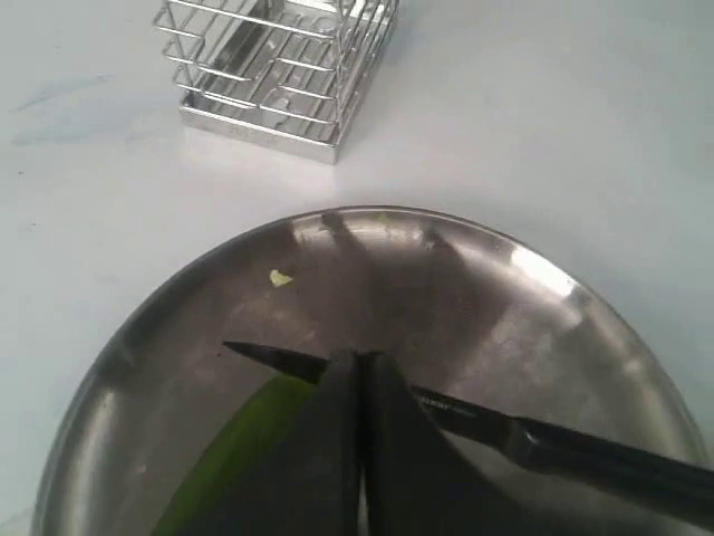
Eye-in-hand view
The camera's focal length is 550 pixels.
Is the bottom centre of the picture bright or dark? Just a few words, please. Very dark
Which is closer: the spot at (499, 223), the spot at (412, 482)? spot at (412, 482)
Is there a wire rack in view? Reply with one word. Yes
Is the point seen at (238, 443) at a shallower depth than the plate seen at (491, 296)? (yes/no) Yes
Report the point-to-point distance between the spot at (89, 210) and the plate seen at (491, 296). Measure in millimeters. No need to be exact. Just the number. 215
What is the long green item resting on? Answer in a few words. A round metal plate
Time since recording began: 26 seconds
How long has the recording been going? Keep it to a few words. 26 seconds
